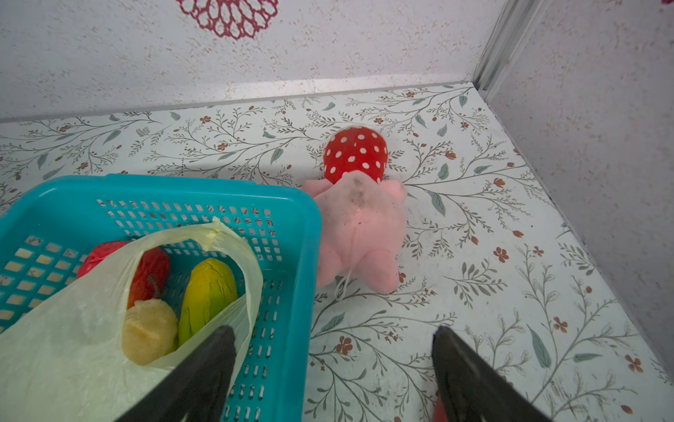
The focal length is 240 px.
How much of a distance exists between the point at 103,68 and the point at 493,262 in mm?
660

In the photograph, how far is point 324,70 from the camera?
0.449 metres

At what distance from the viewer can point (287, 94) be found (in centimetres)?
46.4

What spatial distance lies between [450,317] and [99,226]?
1.217ft

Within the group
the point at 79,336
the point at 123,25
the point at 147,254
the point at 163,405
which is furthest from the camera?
the point at 123,25

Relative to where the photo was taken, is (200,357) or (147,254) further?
(147,254)

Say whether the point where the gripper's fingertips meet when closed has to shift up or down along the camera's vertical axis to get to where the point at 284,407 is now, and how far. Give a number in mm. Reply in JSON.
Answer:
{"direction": "down", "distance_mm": 60}

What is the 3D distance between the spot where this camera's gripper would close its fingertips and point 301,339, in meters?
0.072

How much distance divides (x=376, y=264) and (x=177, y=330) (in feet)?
0.602

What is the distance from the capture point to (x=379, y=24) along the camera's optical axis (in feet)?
1.312

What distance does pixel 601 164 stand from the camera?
310 mm

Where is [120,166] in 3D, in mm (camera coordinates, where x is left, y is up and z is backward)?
(329, 56, -361)

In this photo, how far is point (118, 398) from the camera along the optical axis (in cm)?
16.3

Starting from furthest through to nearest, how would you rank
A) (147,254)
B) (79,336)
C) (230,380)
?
(147,254), (79,336), (230,380)

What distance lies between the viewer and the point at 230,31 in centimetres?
38.5

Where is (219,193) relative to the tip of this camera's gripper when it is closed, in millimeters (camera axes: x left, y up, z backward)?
(99, 60, -110)

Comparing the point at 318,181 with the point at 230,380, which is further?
the point at 318,181

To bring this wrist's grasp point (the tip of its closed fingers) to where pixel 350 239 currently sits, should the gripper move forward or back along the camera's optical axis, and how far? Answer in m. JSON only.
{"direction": "forward", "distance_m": 0.112}

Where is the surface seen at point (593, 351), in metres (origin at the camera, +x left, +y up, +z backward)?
(-0.254, -0.134, -0.231)

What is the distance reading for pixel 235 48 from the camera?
0.405 metres

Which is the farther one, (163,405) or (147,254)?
(147,254)

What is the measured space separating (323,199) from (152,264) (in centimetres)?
18.1

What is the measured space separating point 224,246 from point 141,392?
106mm

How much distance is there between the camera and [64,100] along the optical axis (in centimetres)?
43.3

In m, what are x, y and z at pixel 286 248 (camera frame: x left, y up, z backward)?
(0.051, -0.043, -0.249)

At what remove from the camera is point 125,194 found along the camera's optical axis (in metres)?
0.212

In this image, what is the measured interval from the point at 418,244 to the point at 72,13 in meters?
0.580
